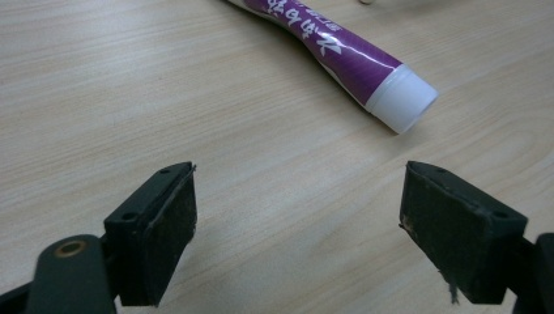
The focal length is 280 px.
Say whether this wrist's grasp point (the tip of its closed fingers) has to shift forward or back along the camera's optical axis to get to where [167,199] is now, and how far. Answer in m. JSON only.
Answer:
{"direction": "back", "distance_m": 0.040}

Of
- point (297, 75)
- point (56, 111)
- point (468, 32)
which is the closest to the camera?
point (56, 111)

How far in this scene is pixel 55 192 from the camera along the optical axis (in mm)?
117

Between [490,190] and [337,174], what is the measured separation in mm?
81

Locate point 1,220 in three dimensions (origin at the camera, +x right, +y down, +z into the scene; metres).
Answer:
(-0.106, 0.024, 0.109)

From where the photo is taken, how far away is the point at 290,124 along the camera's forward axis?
0.150 metres

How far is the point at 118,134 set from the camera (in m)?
0.135

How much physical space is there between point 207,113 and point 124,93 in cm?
4.4

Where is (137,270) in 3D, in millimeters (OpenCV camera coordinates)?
(-31, 25, 62)

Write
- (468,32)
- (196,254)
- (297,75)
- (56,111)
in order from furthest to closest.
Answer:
(468,32), (297,75), (56,111), (196,254)

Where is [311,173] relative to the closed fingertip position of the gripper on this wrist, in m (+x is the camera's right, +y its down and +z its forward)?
(0.007, 0.000, 0.023)

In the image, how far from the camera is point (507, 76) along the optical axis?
0.637ft

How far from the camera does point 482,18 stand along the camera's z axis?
230 mm

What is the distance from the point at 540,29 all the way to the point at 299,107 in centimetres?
22.9

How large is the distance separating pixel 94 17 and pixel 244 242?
0.168m

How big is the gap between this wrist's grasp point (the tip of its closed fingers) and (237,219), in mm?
33

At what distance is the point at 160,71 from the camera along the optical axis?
0.518 ft

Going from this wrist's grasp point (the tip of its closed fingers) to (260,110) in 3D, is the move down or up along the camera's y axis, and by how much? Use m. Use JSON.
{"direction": "up", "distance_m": 0.032}

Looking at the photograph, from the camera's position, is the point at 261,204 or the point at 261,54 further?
the point at 261,54

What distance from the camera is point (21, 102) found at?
0.137 meters

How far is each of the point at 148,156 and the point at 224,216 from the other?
1.81 inches

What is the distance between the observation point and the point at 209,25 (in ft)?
0.602

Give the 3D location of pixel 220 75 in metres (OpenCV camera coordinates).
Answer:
(-0.033, -0.047, 0.162)

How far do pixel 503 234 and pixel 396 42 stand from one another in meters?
0.173

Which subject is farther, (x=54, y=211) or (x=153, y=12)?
(x=153, y=12)

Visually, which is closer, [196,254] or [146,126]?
[196,254]

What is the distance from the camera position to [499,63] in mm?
201
